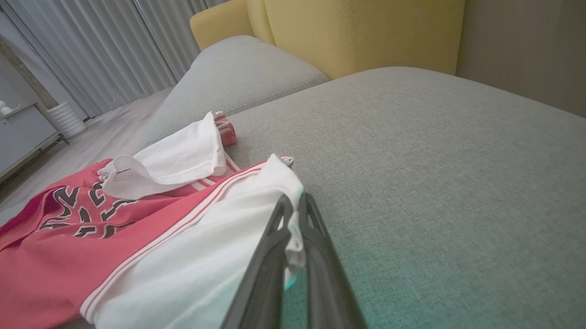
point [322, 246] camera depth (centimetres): 8
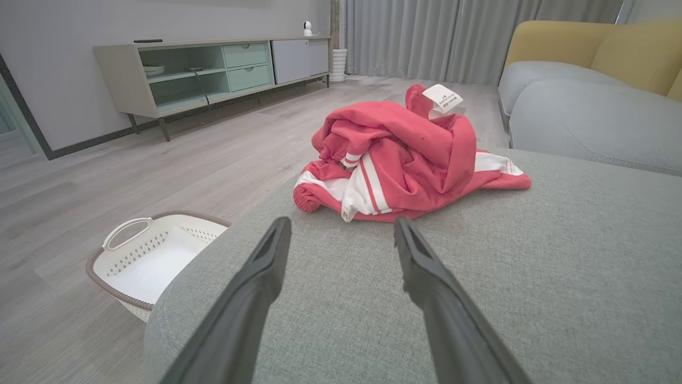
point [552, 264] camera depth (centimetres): 20
